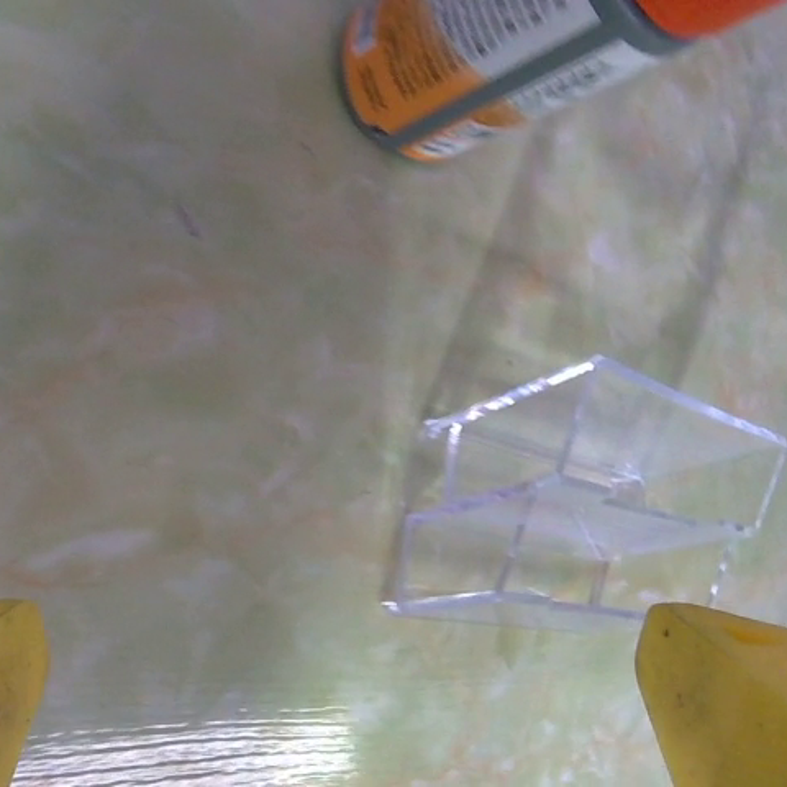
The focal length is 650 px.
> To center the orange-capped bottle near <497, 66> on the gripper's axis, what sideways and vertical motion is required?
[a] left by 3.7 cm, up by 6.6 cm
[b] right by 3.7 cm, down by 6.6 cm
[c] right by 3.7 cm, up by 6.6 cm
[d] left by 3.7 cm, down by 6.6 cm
[c] right by 3.7 cm, up by 6.6 cm
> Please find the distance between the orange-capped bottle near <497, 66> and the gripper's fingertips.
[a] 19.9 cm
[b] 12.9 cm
[b] 12.9 cm
